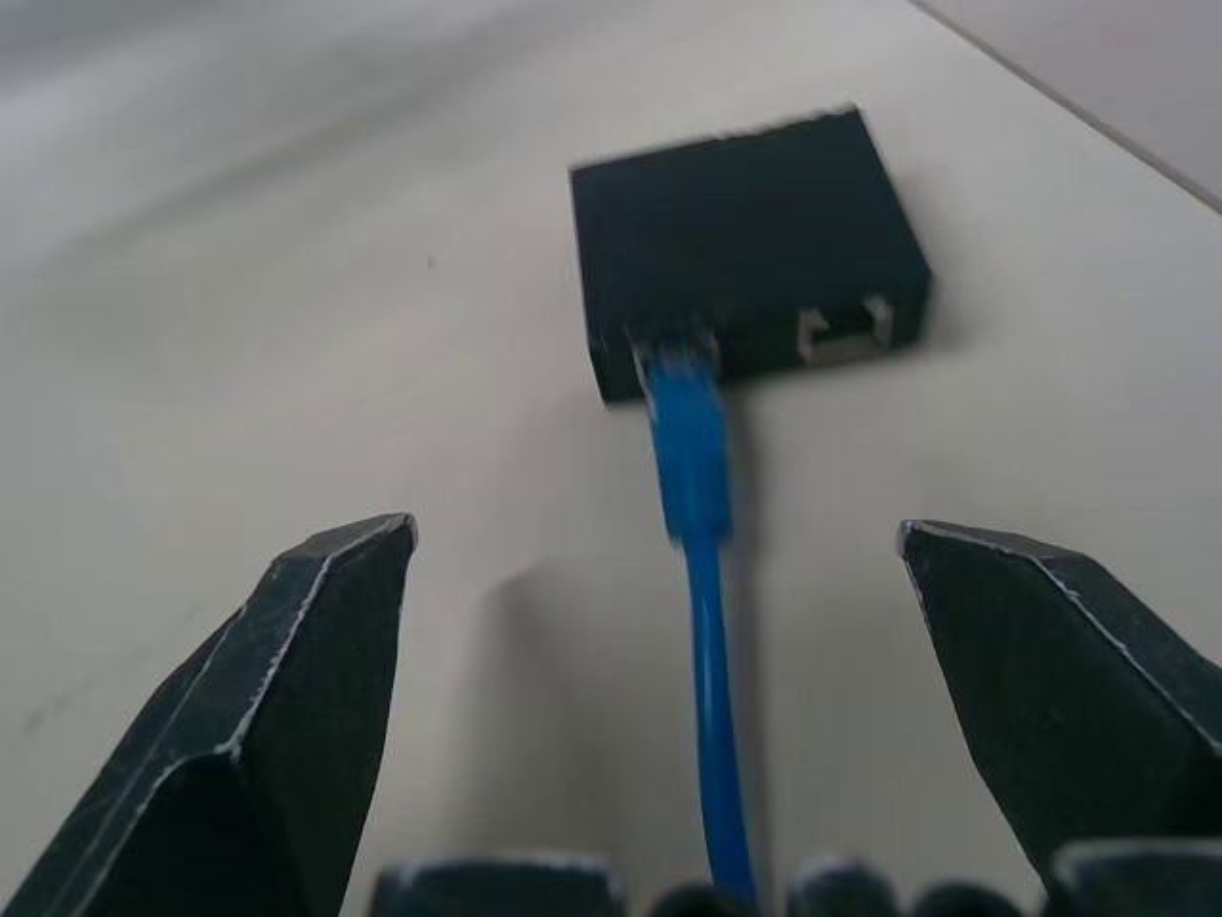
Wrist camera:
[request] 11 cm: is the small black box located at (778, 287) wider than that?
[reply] no
